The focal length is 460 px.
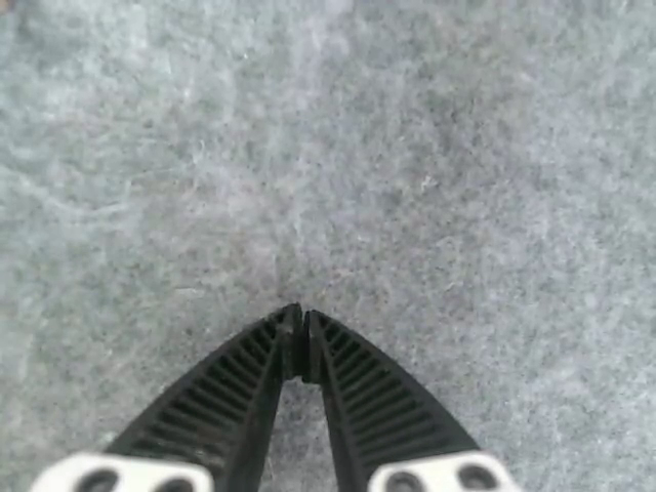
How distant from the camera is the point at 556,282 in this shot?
0.459 feet

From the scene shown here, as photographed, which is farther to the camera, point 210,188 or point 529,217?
point 529,217

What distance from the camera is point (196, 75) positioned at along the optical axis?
0.114 m

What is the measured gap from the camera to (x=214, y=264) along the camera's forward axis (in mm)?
117

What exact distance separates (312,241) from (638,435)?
4.92 inches

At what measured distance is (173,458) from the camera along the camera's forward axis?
0.074 m

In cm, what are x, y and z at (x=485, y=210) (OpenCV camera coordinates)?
(4.2, -1.0, 13.3)

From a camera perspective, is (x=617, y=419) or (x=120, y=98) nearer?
(x=120, y=98)

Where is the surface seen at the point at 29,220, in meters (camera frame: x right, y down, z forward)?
(-0.072, -0.006, 0.108)

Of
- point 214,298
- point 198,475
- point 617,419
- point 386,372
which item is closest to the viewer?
point 198,475

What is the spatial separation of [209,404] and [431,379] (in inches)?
2.71

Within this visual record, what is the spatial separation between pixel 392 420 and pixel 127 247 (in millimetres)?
74

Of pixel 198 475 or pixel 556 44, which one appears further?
pixel 556 44

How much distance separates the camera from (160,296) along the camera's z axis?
11.5 cm

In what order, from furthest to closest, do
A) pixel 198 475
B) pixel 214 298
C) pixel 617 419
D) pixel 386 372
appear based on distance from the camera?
pixel 617 419, pixel 214 298, pixel 386 372, pixel 198 475

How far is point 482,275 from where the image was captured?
0.134 metres

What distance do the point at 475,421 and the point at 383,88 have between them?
0.099m

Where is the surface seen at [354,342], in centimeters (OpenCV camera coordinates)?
(0.4, 2.2, 10.7)

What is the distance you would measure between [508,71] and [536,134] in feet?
0.065

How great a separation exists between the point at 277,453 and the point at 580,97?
132mm

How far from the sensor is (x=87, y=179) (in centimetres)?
11.0

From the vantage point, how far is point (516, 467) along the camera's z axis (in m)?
0.141

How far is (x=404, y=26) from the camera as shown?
4.86 inches
